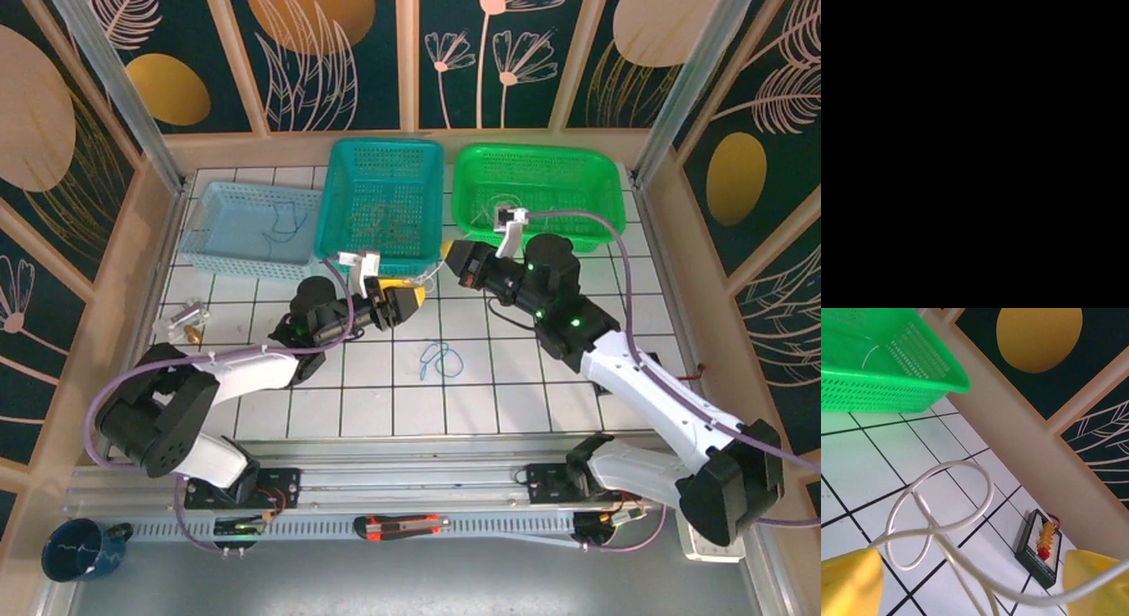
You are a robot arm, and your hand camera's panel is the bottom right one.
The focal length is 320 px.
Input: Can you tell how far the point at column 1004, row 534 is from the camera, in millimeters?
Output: about 496 millimeters
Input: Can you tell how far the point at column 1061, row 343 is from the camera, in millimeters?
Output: about 644 millimeters
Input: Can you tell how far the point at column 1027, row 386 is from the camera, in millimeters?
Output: about 688 millimeters
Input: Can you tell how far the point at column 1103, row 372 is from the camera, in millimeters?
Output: about 625 millimeters
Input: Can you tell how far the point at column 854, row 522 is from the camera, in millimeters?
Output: about 320 millimeters
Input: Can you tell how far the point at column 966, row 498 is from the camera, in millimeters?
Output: about 489 millimeters
